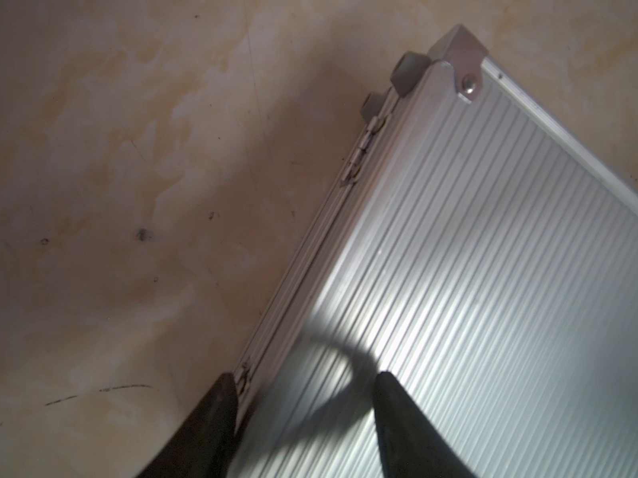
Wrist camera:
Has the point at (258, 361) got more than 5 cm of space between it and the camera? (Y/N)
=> Y
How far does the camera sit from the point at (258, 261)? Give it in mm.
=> 144 mm
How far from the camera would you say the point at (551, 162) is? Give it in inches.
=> 4 in
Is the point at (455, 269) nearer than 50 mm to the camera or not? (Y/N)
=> N
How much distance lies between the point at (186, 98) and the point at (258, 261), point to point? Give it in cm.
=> 9 cm
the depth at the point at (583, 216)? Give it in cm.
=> 12 cm
